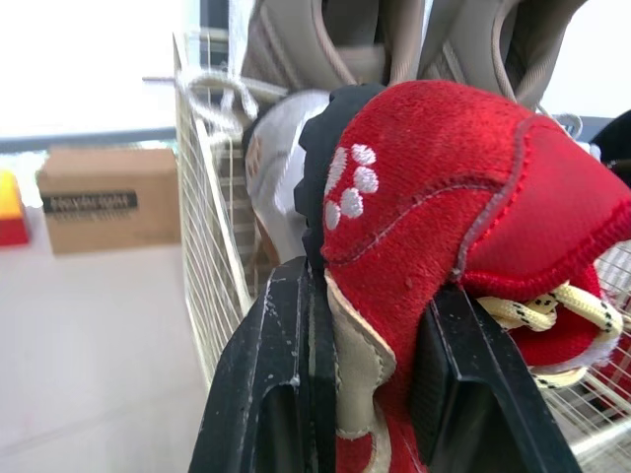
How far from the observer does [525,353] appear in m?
0.074

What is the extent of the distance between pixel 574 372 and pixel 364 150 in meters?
0.058

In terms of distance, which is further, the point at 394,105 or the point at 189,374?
the point at 189,374

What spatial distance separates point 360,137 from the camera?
2.82 inches

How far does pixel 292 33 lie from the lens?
16.4cm

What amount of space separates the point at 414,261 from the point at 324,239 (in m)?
0.018

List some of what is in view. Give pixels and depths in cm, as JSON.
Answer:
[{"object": "red shoe", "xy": [444, 198], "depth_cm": 6.1}]

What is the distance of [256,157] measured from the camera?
144 mm

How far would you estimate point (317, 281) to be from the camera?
76 millimetres

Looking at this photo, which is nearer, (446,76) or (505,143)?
(505,143)

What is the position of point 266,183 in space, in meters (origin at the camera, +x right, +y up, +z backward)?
(-0.017, 0.017, -0.134)

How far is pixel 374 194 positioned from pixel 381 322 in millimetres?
21

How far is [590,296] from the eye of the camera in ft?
0.227

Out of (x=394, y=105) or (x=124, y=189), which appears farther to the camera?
(x=124, y=189)

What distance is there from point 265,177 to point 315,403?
0.292 ft

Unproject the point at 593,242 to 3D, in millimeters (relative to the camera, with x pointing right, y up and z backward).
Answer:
(43, -1, -61)

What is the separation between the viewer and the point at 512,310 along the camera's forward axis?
68 mm

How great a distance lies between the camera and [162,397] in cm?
25.8
